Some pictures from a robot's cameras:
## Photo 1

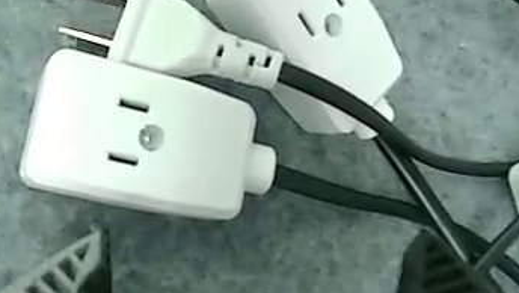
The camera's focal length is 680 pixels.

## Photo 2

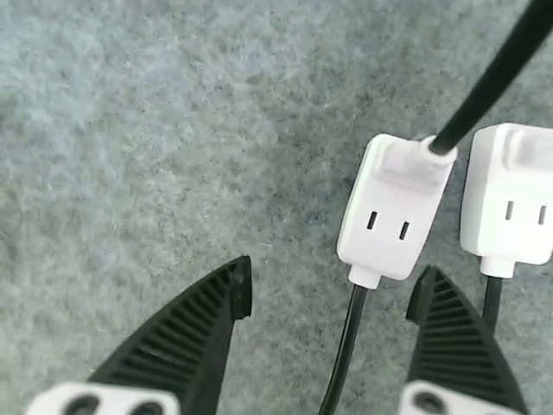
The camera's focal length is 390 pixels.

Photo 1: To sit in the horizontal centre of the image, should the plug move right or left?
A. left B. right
B.
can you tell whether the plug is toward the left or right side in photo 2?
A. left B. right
B.
